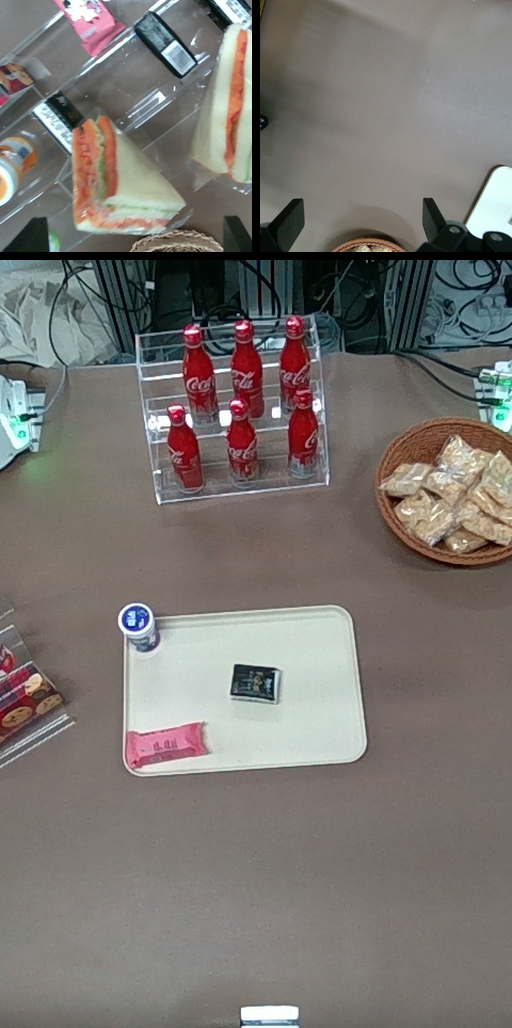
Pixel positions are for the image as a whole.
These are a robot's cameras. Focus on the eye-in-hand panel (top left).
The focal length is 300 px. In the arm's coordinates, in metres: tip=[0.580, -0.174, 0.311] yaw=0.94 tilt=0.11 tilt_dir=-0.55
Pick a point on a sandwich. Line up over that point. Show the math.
Sandwich: at (238, 104)
Going straight down, the gripper lands at: (149, 102)
Error right in the picture ≈ 0.078 m
Error up in the picture ≈ 0.037 m
Picture right, in the arm's axes = (cos(yaw), sin(yaw)) = (cos(0.94), sin(0.94)) = (0.590, 0.808)
Picture up, in the arm's axes = (-sin(yaw), cos(yaw)) = (-0.808, 0.590)
Move = error right × picture right + error up × picture up = 0.078 × (0.590, 0.808) + 0.037 × (-0.808, 0.590) = (0.016, 0.085) m
Target = tip + move = (0.580, -0.174) + (0.016, 0.085) = (0.596, -0.089) m
Distance to move = √(0.016² + 0.085²) = 0.086 m
Lined up already (within 0.02 m)? 0.086 ≥ 0.02, so no
